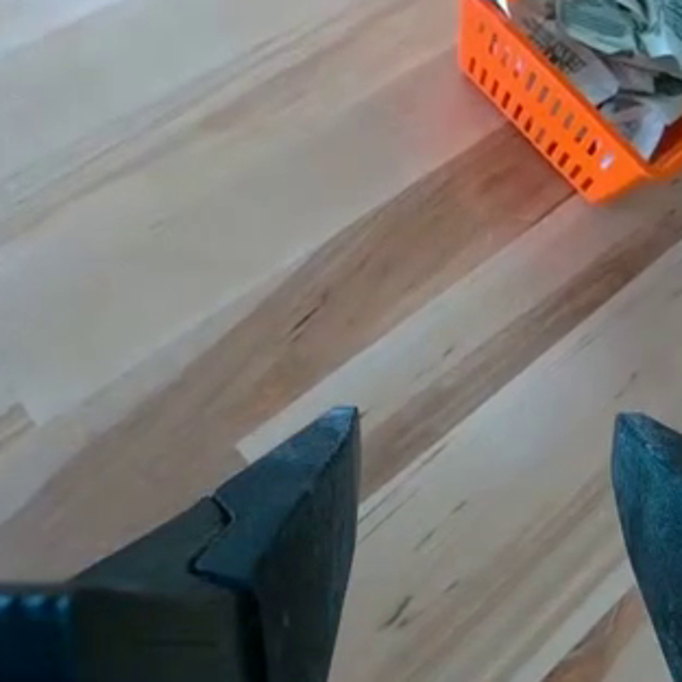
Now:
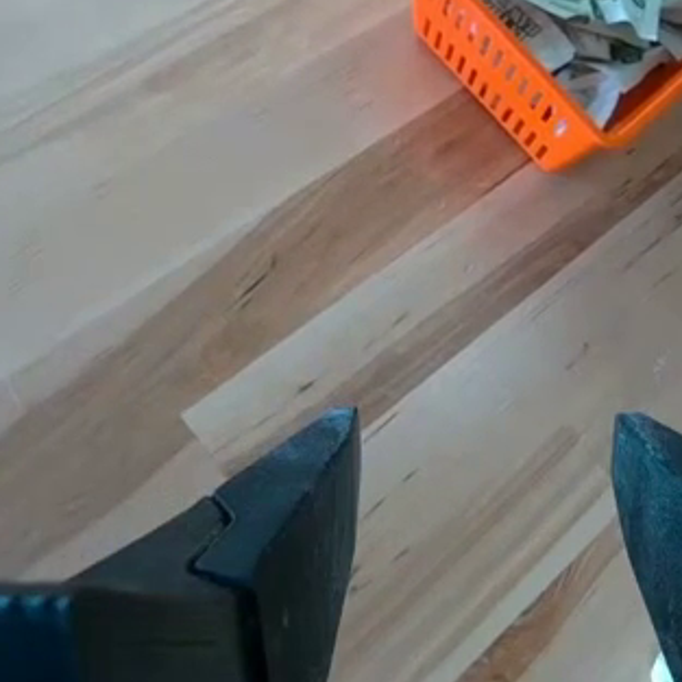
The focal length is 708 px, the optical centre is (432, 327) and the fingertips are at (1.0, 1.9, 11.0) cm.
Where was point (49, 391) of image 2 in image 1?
[109, 423]
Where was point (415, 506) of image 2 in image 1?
[465, 538]
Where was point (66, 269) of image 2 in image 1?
[126, 304]
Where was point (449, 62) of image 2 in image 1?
[495, 97]
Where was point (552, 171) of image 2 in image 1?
[597, 202]
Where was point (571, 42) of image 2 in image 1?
[615, 76]
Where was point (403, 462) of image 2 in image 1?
[452, 494]
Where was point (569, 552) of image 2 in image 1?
[622, 584]
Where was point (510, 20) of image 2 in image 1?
[554, 56]
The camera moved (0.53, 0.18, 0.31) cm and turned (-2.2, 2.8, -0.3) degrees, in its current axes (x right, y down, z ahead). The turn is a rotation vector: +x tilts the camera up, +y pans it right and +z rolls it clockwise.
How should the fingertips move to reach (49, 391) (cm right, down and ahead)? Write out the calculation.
Same point in image 1: (109, 423)
Lens distortion: small, but the point shifts too little to triangulate reliably
Estimated depth: about 23.7 cm
Right of the camera: about -13.0 cm
Down from the camera: about 2.1 cm
From the fingertips = (right, down, depth) - fingertips = (-13.0, 2.1, 23.7) - (1.0, 1.9, 11.0) = (-14.0, 0.2, 12.7) cm
Between the fingers? no
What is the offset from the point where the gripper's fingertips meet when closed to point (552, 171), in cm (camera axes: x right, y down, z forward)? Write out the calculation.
Same point in image 1: (597, 202)
Lens distortion: small
With the camera's turn undone = (597, 202) rotated by (2.2, -2.8, 0.3) degrees = (563, 176)
Disparity in x = 563 - 552 = 11 px
Pixels from centre = 563 - 432 = 131 px
Depth = (focal length * move right - pixels from centre * move ahead) / disparity = (708 * 0.53 - 131 * 0.31) / 11 = (375.24 - 40.61) / 11 = 334.63 / 11 = 30.4 cm
Right of the camera = (x - centre x) * depth / focal length = (552 - 432) * 30.4 / 708 = 5.2 cm
Down from the camera = (y - centre y) * depth / focal length = (171 - 327) * 30.4 / 708 = -6.7 cm
From the fingertips = (right, down, depth) - fingertips = (5.2, -6.7, 30.4) - (1.0, 1.9, 11.0) = (4.2, -8.6, 19.4) cm
Between the fingers? no
